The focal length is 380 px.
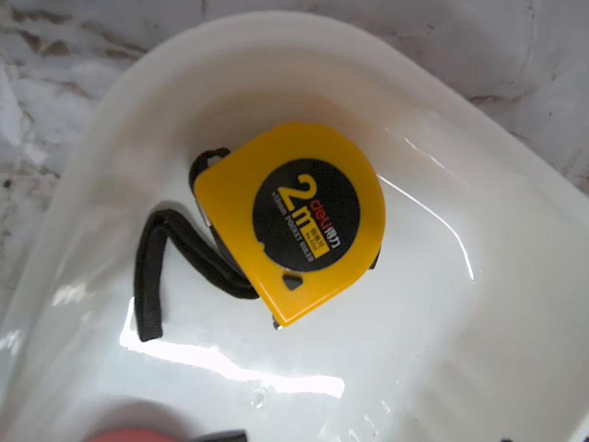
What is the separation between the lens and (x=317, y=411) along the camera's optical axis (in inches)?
6.75

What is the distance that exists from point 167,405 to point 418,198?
134 mm

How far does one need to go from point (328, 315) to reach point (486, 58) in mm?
116

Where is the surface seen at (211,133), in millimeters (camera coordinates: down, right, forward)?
(-29, -29, 141)

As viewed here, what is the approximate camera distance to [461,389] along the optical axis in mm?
152

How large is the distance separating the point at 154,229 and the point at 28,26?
7.0 cm

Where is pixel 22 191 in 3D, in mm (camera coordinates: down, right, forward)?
(-9, -94, 139)

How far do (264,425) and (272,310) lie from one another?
7.1 cm

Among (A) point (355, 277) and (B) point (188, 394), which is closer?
(A) point (355, 277)

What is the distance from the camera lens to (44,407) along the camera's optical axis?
15.3 cm

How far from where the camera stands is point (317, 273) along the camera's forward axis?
0.420 feet

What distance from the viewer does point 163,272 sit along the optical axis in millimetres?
149

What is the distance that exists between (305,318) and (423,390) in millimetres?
66

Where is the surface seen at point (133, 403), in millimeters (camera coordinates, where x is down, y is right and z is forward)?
(72, -67, 159)

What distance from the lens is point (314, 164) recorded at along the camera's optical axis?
0.395 feet

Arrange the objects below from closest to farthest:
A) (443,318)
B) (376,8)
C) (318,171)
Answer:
(318,171), (376,8), (443,318)

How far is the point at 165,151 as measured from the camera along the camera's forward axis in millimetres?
140

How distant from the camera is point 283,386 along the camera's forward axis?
0.166 m

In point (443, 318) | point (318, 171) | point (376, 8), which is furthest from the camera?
point (443, 318)

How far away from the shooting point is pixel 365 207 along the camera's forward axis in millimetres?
125

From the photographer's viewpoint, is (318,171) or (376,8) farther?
(376,8)

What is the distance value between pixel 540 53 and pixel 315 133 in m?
0.106
